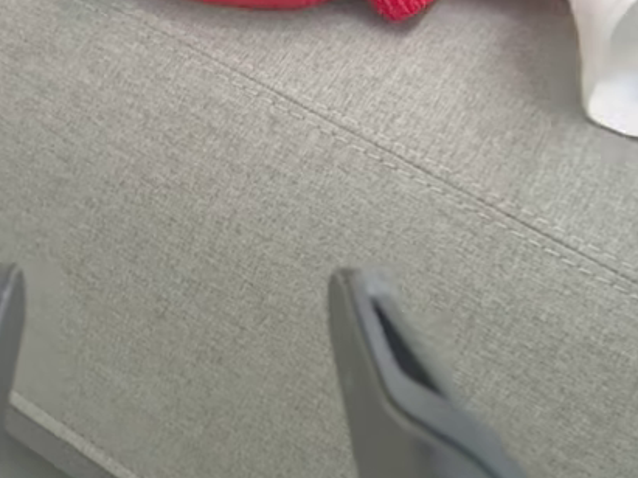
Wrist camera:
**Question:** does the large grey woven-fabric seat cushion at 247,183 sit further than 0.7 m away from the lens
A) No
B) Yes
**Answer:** A) No

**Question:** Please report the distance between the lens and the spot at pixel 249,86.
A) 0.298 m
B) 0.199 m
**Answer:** A) 0.298 m

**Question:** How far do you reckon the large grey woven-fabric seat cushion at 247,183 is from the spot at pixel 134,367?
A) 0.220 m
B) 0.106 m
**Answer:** B) 0.106 m

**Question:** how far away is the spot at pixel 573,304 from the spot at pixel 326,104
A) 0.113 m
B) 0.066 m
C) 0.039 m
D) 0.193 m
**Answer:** A) 0.113 m

